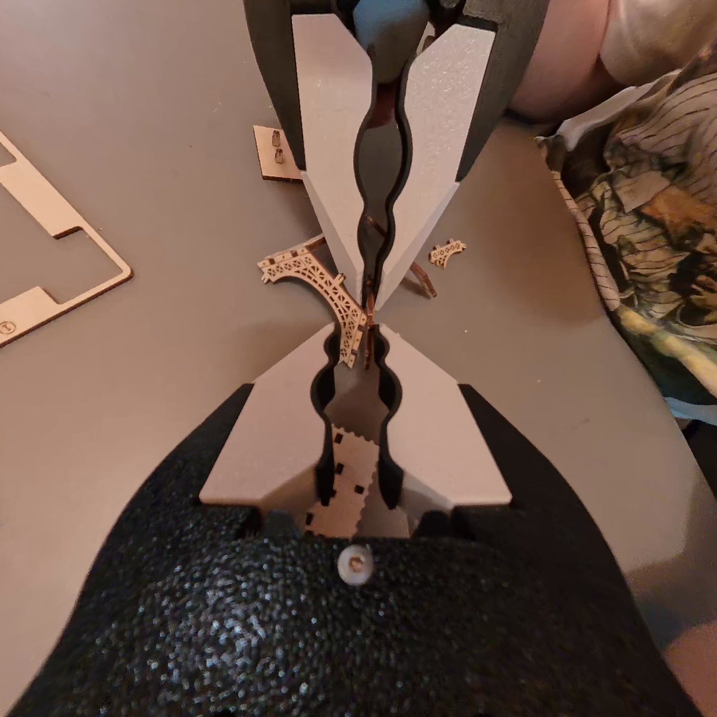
**Question:** Which one is less deep in the scene, the spot at pixel 697,366 or the spot at pixel 194,16?
**Answer:** It looks like the spot at pixel 194,16 is nearer.

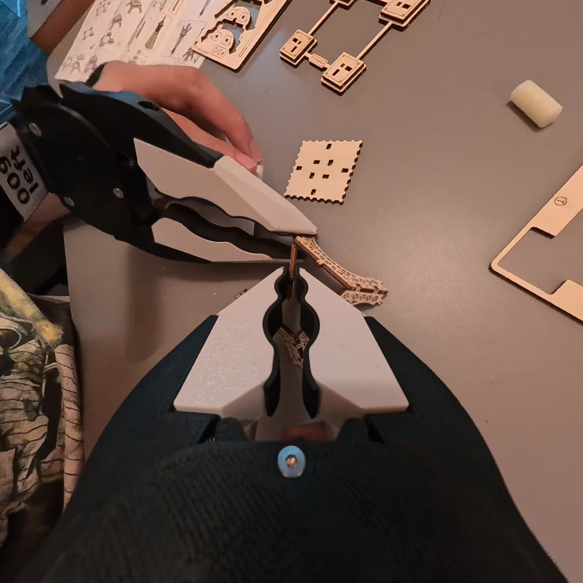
**Question:** Which one is less deep in the scene, the spot at pixel 238,158 or the spot at pixel 34,506?
**Answer:** It looks like the spot at pixel 238,158 is nearer.

